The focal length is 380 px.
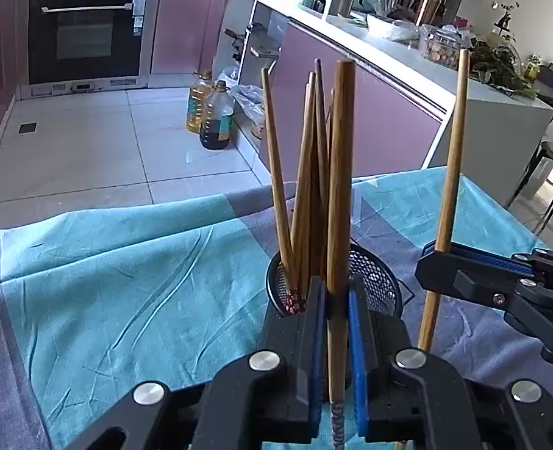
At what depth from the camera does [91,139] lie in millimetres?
1717

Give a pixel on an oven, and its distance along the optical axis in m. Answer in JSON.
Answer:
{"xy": [89, 29], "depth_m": 1.818}

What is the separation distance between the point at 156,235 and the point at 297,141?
1.106m

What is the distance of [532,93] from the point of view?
94.2cm

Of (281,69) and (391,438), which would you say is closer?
(391,438)

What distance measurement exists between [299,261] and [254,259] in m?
0.131

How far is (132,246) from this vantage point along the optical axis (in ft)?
1.088

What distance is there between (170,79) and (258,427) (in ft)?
8.281

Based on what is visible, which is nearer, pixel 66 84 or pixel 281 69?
pixel 281 69

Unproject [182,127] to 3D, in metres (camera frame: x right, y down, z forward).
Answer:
(-0.526, -0.522, 1.977)

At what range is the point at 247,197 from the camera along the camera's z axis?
42.1 centimetres

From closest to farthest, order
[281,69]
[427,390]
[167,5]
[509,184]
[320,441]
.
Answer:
[427,390] < [320,441] < [509,184] < [281,69] < [167,5]

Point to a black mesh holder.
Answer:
(382, 283)

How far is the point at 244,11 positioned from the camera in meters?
1.667

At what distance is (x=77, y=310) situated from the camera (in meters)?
0.274

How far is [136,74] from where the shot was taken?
7.094ft

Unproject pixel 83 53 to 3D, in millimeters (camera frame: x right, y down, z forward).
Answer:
(-1215, -989, 1902)

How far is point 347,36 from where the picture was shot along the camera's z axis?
97.8cm

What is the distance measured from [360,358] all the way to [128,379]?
0.226m
